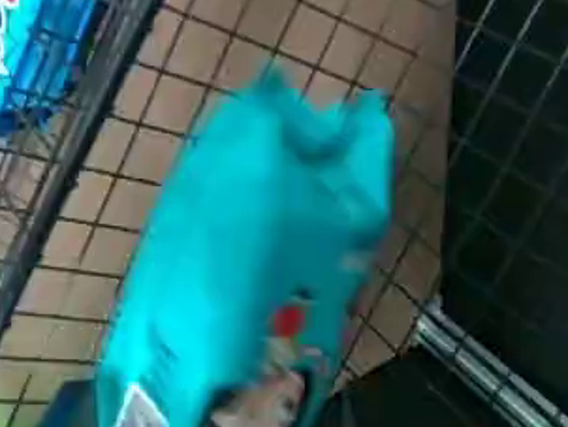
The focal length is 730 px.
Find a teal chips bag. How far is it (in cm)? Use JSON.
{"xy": [249, 262], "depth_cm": 13.2}
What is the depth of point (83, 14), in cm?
29.6
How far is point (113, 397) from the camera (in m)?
0.147
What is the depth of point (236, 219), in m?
0.133
